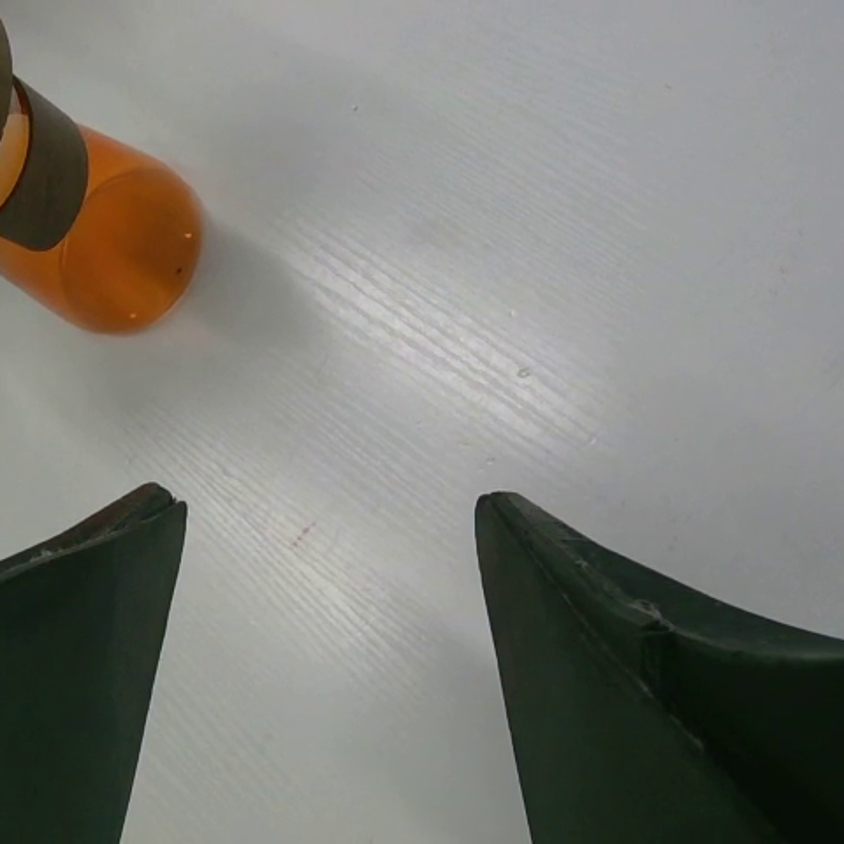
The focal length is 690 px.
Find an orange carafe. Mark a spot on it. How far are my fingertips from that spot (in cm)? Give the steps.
Where the fingertips would meet: at (326, 503), depth ≈ 14.9 cm
Orange carafe: at (125, 259), depth ≈ 29.2 cm
Ahead = object depth − fingertip depth = 29.2 − 14.9 = 14.3 cm
Right of the fingertips ≈ -8.8 cm
Down from the fingertips ≈ -8.5 cm
Straight-line distance = √(ahead² + right² + down²) = √(14.3² + (-8.8)² + (-8.5)²) = 18.8 cm
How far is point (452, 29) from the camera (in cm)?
30.4
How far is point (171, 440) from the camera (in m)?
0.322
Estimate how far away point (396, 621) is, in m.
0.278
